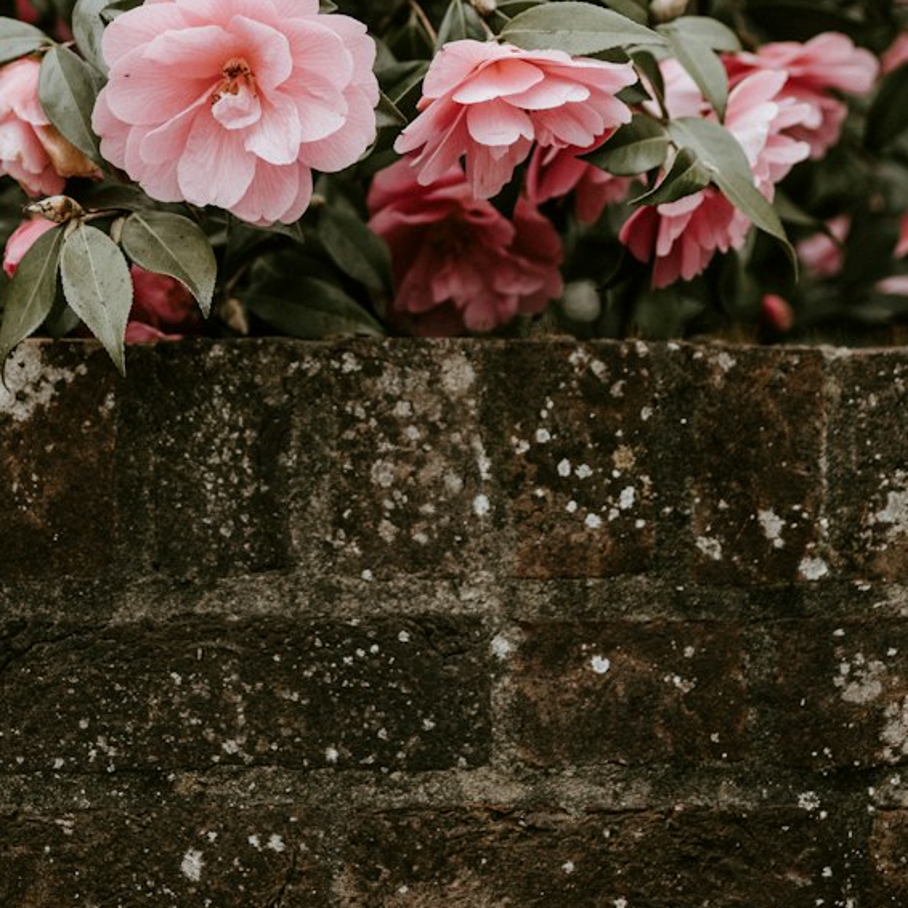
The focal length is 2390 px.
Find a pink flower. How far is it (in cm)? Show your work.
Position in the image: (235, 93)
Edge pixels: (98, 106), (372, 76)
Apparent size = √((372 − 98)² + (106 − 76)²) = 276 px
Real size ≈ 10.7 cm
Depth = focal length × real size / apparent size = 2390 × 10.7 / 276 = 92.7 cm
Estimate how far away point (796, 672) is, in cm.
100.2
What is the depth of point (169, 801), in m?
0.991
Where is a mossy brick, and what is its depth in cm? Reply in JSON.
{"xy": [66, 886], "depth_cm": 98.9}
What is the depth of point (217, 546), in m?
0.988
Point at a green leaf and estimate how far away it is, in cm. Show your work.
Position in the image: (578, 29)
Edge pixels: (507, 24), (663, 37)
Apparent size = √((663 − 507)² + (37 − 24)²) = 157 px
Real size ≈ 6.3 cm
Depth = focal length × real size / apparent size = 2390 × 6.3 / 157 = 95.9 cm
